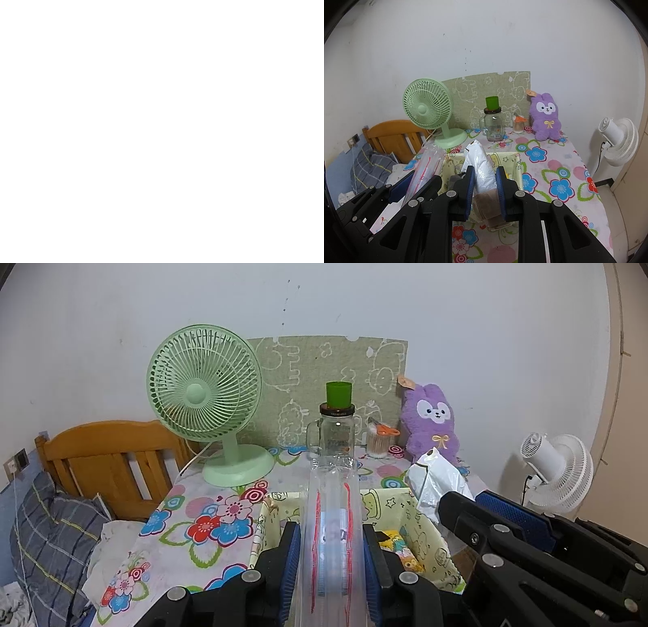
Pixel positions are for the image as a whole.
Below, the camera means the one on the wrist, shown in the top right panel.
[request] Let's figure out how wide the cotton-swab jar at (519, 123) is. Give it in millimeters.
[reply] About 62mm.
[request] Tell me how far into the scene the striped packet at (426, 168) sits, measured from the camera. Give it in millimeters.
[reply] About 131mm.
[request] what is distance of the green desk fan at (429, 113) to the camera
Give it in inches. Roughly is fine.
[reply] About 16in.
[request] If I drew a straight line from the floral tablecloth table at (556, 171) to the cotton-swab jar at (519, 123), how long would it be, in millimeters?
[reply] About 282mm.
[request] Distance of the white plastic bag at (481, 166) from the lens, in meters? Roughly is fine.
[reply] About 0.12m.
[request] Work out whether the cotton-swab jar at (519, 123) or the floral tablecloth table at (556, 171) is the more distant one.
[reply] The cotton-swab jar.
